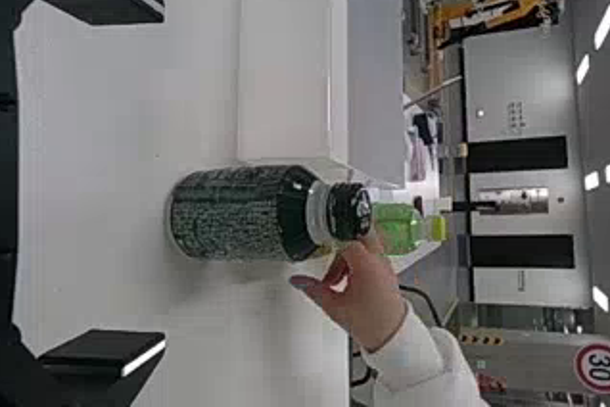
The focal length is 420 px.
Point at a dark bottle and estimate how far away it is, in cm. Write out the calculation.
Location: (252, 214)
Edge pixels: (169, 213), (371, 213)
Size in the image = 371 - 169 = 202 px
Physical size: about 13.5 cm
Depth = focal length * physical size / size in the image = 420 * 13.5 / 202 = 28.1 cm
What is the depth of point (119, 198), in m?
0.246
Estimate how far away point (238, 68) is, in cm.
36.9
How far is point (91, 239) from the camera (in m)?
0.227
